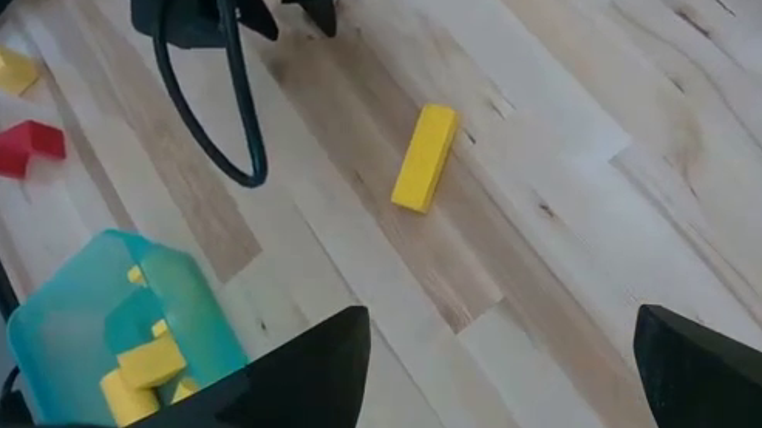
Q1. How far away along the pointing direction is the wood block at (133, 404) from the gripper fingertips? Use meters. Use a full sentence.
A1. Counting only the direction the gripper points, the wood block at (133, 404) is ahead of the jaw tips by 0.220 meters.

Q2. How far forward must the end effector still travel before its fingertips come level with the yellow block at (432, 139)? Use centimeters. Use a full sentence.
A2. Ignoring sideways offset, the yellow block at (432, 139) is ahead of the fingertips along the approach axis by 26.3 centimeters.

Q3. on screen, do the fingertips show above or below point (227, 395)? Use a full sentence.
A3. The fingertips appear above point (227, 395) in the photo.

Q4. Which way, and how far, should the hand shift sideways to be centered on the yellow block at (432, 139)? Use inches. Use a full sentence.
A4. The off-center distance of the yellow block at (432, 139) from the gripper centerline is 1.1 inches to the left.

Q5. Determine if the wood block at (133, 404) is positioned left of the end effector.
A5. Yep.

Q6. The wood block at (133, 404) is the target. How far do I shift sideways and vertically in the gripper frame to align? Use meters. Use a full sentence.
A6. The in-plane displacement from the gripper axis to the wood block at (133, 404) amounts to 0.261 meters to the left and 0.196 meters down.

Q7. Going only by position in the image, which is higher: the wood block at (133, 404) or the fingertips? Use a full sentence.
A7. In the image, the fingertips appear higher than the wood block at (133, 404).

